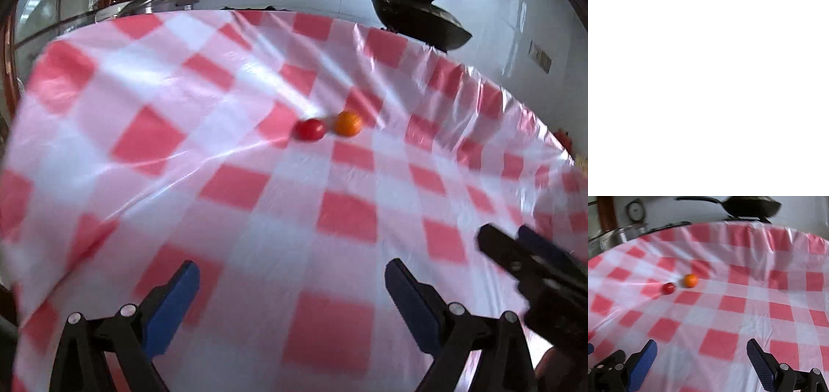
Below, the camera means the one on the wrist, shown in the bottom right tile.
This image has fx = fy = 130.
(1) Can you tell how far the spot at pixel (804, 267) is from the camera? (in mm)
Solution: 255
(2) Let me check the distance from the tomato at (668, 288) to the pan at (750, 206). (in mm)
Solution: 457
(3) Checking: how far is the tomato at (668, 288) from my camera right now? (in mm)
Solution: 329
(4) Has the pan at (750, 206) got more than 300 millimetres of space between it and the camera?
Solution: yes
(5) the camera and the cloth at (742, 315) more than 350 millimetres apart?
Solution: no
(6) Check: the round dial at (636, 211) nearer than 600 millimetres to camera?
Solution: no
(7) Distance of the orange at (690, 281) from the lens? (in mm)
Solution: 342
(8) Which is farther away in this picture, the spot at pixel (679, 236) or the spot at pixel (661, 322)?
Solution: spot at pixel (679, 236)
